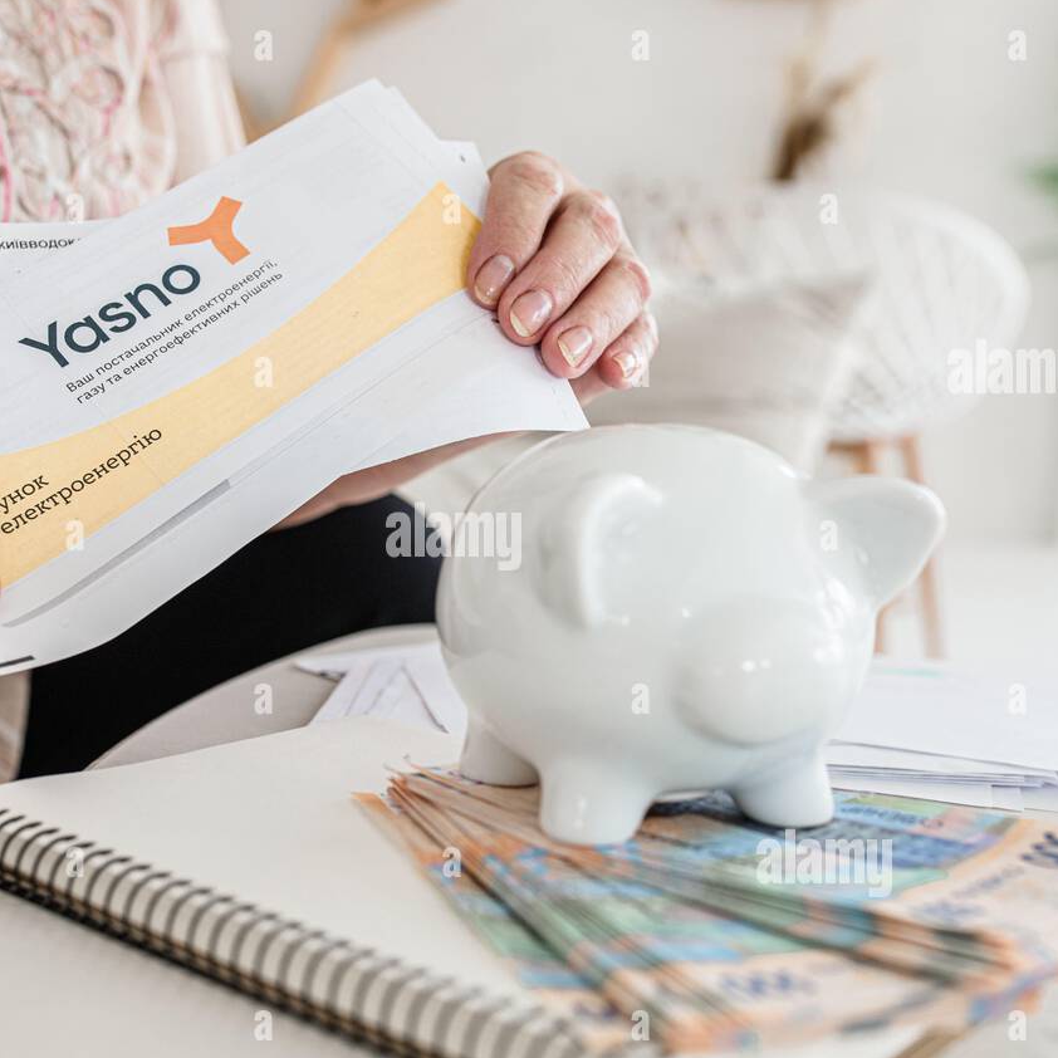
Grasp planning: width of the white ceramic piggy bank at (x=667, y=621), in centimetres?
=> 12.5 cm.
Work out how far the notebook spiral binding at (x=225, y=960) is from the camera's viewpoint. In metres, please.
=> 0.419 m.
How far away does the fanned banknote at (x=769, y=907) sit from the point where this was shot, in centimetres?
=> 41.1 cm.
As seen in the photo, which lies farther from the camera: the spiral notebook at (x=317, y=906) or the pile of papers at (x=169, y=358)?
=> The pile of papers.
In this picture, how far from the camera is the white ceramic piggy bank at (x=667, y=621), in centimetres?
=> 44.4 cm.
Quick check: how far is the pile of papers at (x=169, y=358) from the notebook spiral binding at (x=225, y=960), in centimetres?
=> 21.8 cm.
